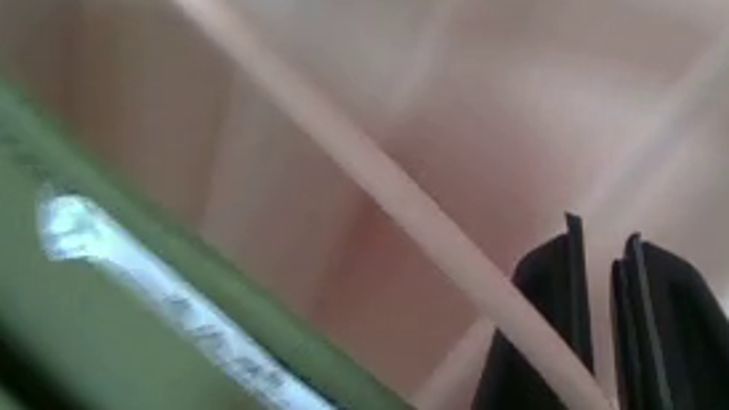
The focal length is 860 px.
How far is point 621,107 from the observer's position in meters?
0.519

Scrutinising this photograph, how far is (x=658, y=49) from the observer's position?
48.0cm

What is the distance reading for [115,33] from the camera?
1.735 ft

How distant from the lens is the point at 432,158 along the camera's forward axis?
0.576 meters

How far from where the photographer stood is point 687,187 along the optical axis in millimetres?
565

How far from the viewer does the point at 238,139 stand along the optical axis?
1.896 ft

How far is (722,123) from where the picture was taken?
1.691 feet

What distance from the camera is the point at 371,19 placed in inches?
19.66

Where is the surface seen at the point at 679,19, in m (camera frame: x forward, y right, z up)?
(0.463, 0.172, 0.102)

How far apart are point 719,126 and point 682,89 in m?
0.042

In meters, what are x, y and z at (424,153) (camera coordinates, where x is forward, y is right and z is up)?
(0.575, 0.041, 0.033)

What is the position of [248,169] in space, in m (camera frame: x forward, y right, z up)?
(0.601, -0.072, 0.022)

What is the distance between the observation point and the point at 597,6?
465 millimetres
